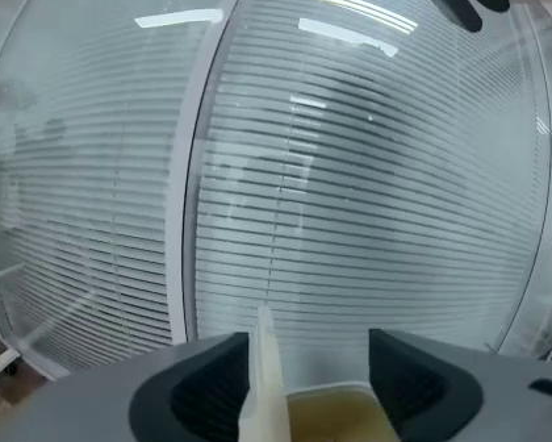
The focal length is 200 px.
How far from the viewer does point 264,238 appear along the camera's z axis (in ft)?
1.113

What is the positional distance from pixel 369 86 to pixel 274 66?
17.9 centimetres

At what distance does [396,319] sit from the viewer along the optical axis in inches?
14.33

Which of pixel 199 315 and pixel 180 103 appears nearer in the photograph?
pixel 180 103

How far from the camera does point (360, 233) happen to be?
0.338 meters

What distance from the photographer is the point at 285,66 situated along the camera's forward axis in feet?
1.019

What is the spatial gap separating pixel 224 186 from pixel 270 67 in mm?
224

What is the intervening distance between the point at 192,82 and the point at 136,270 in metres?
0.332

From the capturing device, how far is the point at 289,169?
32.8 centimetres

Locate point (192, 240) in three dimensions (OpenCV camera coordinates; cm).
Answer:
(-14.1, 3.0, 32.9)

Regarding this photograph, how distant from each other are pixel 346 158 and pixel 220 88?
247 millimetres

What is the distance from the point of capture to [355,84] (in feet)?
1.025

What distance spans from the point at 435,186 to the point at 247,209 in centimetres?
37.5

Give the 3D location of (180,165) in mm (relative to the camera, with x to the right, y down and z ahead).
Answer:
(-147, -87, 298)

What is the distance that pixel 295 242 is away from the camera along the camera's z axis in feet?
1.115

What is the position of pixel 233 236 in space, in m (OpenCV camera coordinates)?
(-0.073, 0.025, 0.338)

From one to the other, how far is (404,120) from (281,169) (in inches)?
10.17

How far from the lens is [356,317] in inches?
14.15

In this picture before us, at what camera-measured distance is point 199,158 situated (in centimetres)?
31.3
